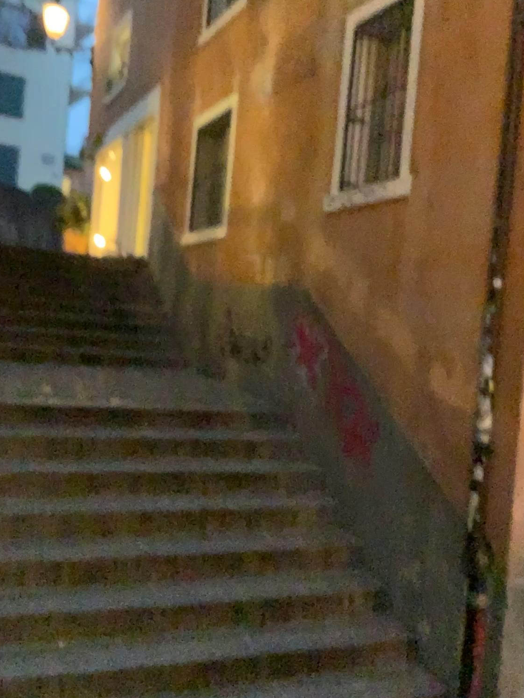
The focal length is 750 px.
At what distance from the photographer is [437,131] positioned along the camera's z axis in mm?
4450

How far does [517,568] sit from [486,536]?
0.27 m

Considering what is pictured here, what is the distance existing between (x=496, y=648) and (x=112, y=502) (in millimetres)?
2264

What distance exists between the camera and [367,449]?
4.91m

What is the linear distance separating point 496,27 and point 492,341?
1.72 m

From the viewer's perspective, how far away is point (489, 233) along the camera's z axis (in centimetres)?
396

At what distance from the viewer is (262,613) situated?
4242 mm

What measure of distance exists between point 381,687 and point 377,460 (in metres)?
1.35

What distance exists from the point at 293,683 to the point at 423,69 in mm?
3603

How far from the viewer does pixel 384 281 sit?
16.0ft

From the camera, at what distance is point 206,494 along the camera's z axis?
4.85 meters

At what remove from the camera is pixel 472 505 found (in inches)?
159

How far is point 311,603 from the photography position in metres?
4.38

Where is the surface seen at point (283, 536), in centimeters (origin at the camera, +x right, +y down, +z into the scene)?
(13, 117, 476)

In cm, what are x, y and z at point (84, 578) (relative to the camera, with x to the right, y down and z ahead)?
(-95, 122, 408)

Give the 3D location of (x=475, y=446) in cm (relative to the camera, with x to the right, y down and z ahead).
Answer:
(113, 51, 400)

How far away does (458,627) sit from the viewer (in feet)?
13.1
